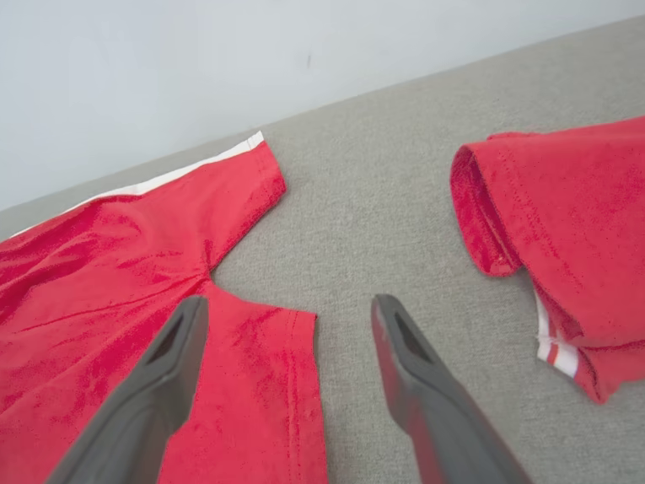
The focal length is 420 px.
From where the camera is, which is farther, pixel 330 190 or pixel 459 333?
pixel 330 190

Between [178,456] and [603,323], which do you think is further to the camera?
[178,456]

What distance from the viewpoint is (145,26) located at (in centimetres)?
53.9

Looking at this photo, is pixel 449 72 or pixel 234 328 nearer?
pixel 234 328

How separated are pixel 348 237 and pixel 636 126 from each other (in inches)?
6.90

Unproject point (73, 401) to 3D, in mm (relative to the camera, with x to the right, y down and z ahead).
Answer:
(-159, 102, 249)

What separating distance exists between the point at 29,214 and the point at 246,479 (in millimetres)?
473

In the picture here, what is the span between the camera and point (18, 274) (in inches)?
13.62

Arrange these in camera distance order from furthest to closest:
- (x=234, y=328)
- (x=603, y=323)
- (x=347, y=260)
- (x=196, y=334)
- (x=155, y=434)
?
(x=347, y=260) → (x=234, y=328) → (x=603, y=323) → (x=196, y=334) → (x=155, y=434)

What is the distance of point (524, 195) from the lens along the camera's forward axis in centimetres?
21.2

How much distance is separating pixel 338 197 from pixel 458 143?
0.322 feet

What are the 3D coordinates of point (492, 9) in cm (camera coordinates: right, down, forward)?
(20.7, -28.2, 52.2)

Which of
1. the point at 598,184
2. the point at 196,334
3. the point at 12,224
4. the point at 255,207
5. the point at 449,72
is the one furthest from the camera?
the point at 12,224

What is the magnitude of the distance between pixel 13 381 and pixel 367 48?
527 mm

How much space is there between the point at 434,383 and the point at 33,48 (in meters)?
0.70

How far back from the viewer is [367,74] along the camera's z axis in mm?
580

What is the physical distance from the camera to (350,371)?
220 mm

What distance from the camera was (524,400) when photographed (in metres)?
0.19

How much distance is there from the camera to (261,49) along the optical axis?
0.56m

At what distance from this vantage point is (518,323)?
0.21 metres

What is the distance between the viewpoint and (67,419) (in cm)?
24.6

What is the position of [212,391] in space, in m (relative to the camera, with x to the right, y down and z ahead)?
(-0.062, 0.084, 0.225)

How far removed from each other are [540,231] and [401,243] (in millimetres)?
82
